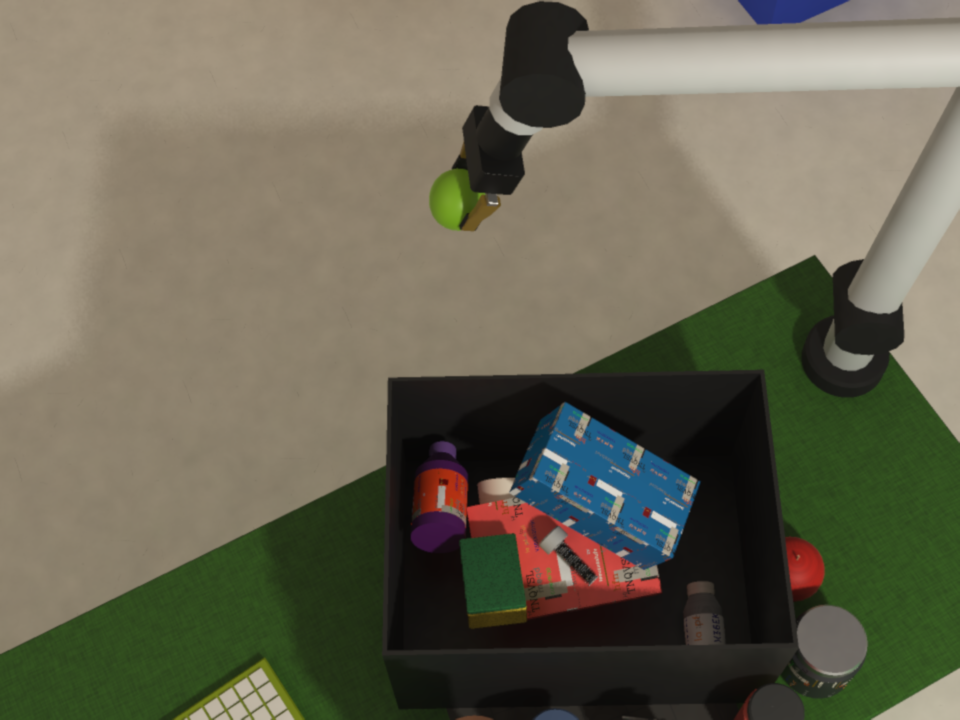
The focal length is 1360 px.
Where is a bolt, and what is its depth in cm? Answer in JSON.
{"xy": [567, 554], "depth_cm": 144.2}
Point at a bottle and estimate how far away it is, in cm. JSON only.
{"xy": [703, 616], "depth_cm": 149.6}
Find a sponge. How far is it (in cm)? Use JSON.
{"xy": [493, 581], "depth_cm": 141.0}
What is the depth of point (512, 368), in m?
2.43
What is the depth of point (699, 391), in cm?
147.6
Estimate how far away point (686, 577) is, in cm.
156.2
